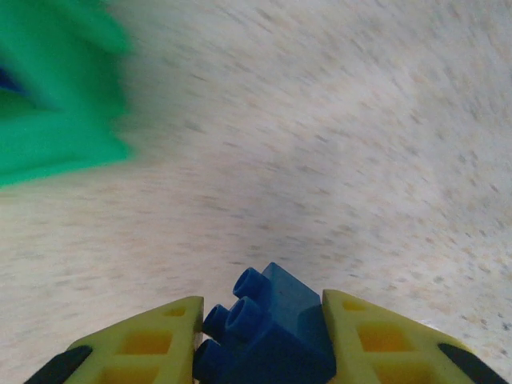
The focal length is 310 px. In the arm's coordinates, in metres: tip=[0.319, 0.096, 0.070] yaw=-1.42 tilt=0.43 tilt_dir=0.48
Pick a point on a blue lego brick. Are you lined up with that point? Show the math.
Blue lego brick: pixel (272, 328)
Where the gripper would land: (261, 311)
Gap right in the picture ≈ 0.006 m
Gap up in the picture ≈ 0.006 m, after correcting for the viewing angle (in raw pixels, the point is below the landing spot)
Picture right, in the arm's axes = (cos(yaw), sin(yaw)) = (cos(-1.42), sin(-1.42)) = (0.150, -0.989)
Picture up, in the arm's axes = (-sin(yaw), cos(yaw)) = (0.989, 0.150)
Move = gap right × picture right + gap up × picture up = 0.006 × (0.150, -0.989) + 0.006 × (0.989, 0.150) = (0.007, -0.005) m
New position = tip + move = (0.319, 0.096) + (0.007, -0.005) = (0.326, 0.091) m
Length of the move = √(0.007² + (-0.005)²) = 0.009 m
Lined up (within 0.02 m)? 0.009 < 0.02, so yes
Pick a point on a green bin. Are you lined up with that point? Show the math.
Green bin: pixel (56, 120)
Where the gripper would land: (261, 311)
Gap right in the picture ≈ -0.069 m
Gap up in the picture ≈ 0.060 m
Picture right, in the arm's axes = (cos(yaw), sin(yaw)) = (cos(-1.42), sin(-1.42)) = (0.150, -0.989)
Picture up, in the arm's axes = (-sin(yaw), cos(yaw)) = (0.989, 0.150)
Move = gap right × picture right + gap up × picture up = -0.069 × (0.150, -0.989) + 0.060 × (0.989, 0.150) = (0.049, 0.077) m
New position = tip + move = (0.319, 0.096) + (0.049, 0.077) = (0.368, 0.173) m
Length of the move = √(0.049² + 0.077²) = 0.091 m
Lined up (within 0.02 m)? 0.091 ≥ 0.02, so no
